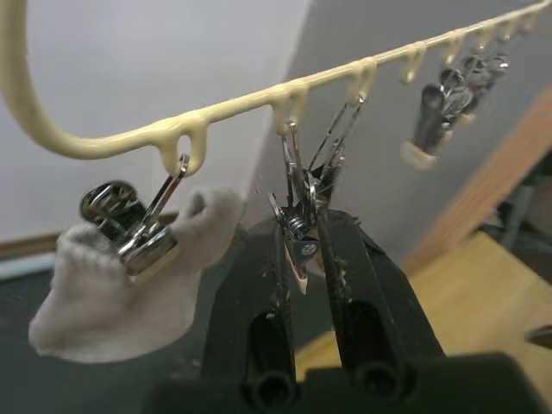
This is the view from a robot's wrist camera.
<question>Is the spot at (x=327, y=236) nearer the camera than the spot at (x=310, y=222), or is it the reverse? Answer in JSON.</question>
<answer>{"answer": "spot at (x=327, y=236)"}</answer>
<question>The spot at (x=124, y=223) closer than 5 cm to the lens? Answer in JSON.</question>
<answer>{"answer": false}</answer>
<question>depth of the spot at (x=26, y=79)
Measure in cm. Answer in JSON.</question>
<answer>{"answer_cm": 8.7}</answer>
